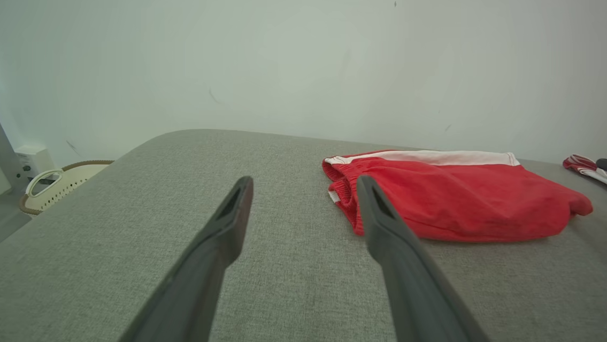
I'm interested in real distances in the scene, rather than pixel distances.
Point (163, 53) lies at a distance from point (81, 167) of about 39 cm.
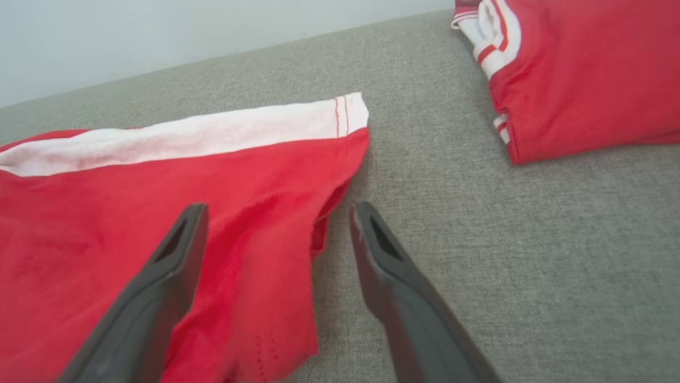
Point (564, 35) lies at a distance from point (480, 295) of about 13 cm.
